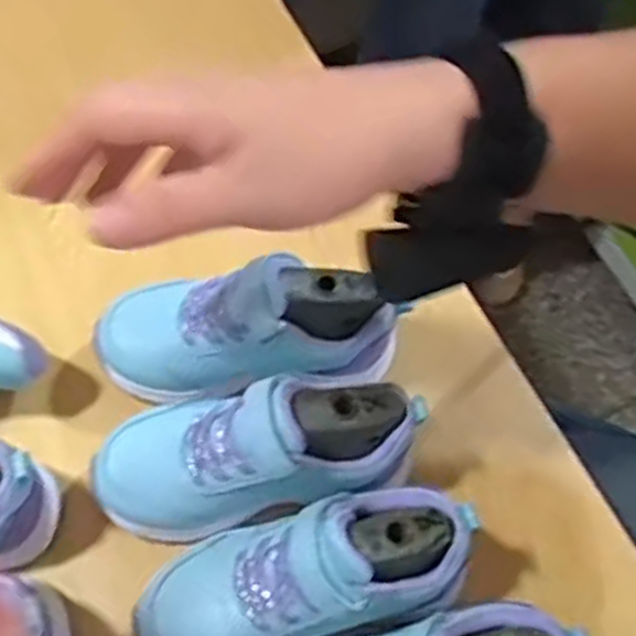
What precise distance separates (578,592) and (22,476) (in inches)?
11.65

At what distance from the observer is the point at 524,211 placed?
36.3cm

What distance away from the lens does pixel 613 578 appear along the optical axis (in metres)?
0.48

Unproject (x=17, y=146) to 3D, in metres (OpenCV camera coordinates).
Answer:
(-0.206, -0.117, 0.590)

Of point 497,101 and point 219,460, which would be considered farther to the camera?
point 219,460

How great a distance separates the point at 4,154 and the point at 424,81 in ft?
1.20

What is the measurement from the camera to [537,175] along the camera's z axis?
0.35 meters

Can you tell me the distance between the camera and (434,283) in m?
0.37

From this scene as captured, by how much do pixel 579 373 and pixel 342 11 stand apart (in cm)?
68.0

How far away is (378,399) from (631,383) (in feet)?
3.56

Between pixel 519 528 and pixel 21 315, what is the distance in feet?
1.06

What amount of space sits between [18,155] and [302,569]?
0.35 meters

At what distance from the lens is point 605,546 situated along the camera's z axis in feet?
1.63

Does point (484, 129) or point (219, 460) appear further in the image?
point (219, 460)

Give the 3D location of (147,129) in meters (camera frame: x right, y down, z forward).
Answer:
(-0.064, -0.070, 0.327)

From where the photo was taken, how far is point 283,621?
0.41 m

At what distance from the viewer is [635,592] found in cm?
48.5

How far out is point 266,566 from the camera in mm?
419

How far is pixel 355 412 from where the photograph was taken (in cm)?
43.8

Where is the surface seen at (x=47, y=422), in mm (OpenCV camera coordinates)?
(-157, 61, 498)
